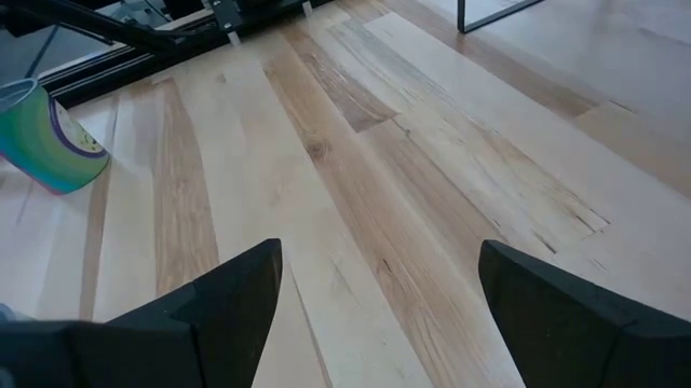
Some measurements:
Robot, how far forward along the gripper's pointing direction is the green can at (49, 146) from your fingertips? Use a full sentence.

In the pointing direction, the distance still to close between the jaws and the green can at (49, 146) is 19.9 cm.

Is the tool tip left of the green can at (49, 146)?

no

